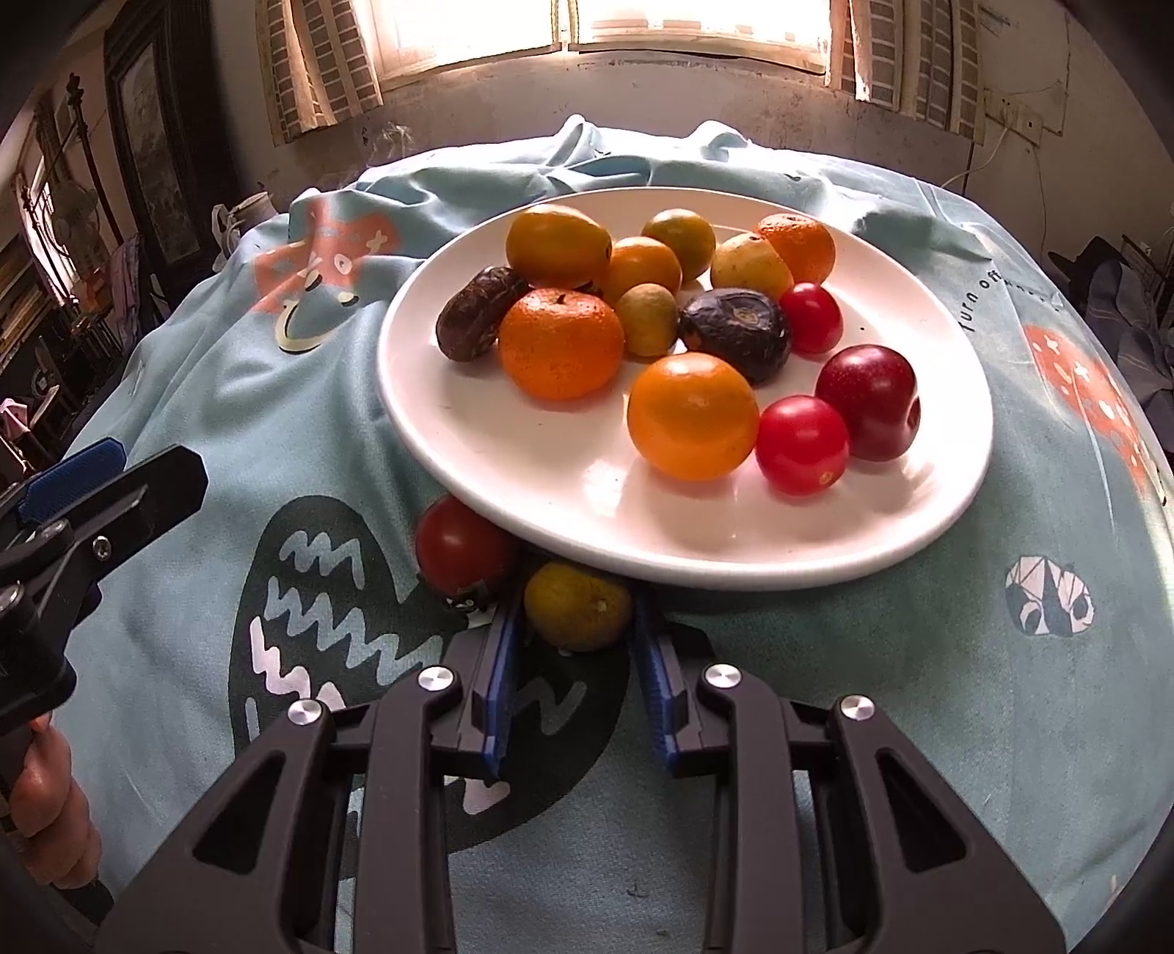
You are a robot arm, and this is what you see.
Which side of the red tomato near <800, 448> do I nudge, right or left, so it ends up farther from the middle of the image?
left

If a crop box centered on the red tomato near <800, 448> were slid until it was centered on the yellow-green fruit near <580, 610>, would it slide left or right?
left

